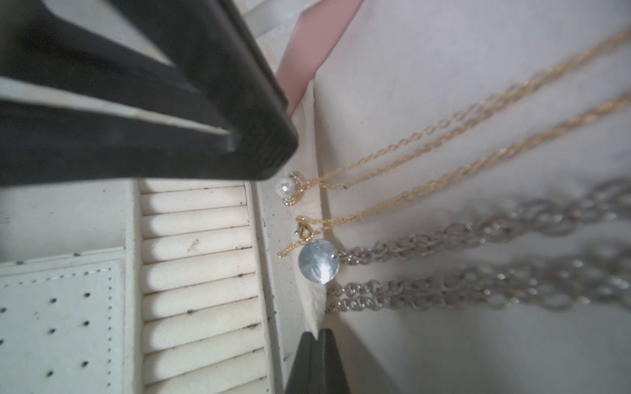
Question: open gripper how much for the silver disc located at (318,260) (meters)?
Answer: It's about 0.019 meters across.

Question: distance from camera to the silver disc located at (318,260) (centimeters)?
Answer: It's roughly 9.8 centimeters from the lens.

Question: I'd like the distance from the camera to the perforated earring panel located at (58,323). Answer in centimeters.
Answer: About 15.5 centimeters.

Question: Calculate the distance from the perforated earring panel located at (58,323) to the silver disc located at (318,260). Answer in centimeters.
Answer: Approximately 19.8 centimeters.

